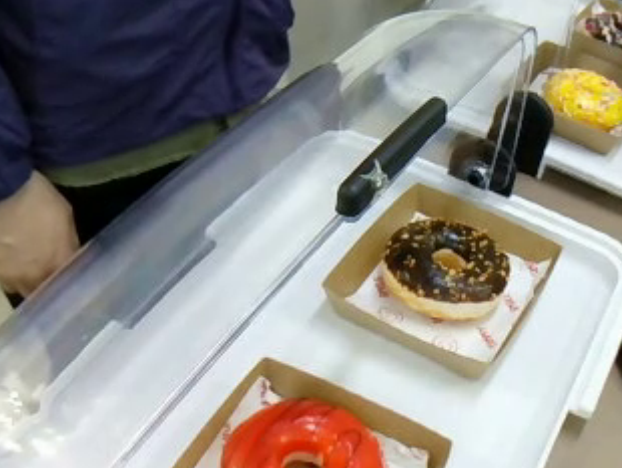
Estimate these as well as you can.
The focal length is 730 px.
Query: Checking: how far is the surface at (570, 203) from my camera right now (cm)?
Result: roughly 62.8 centimeters
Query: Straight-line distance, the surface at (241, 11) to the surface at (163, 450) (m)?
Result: roughly 0.401 meters
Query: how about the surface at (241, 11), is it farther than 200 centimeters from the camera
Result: no
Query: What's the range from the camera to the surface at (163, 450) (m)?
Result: roughly 0.426 meters
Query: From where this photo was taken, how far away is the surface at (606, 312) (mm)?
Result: roughly 505 millimeters
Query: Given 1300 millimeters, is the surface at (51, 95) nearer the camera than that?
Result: yes
